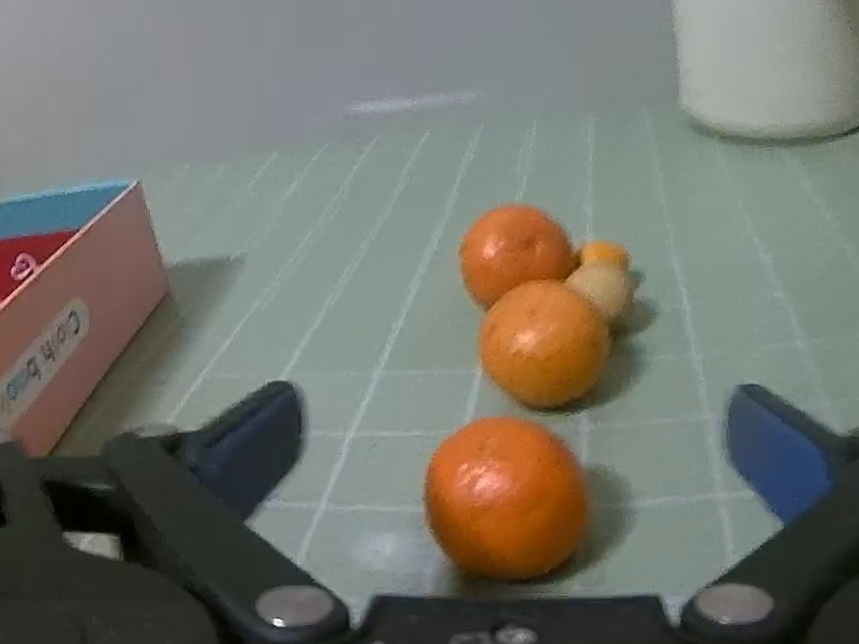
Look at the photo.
In the real world, how wide is the orange at (505, 487) in millimetres? Roughly is fine. Number only. Answer: 38
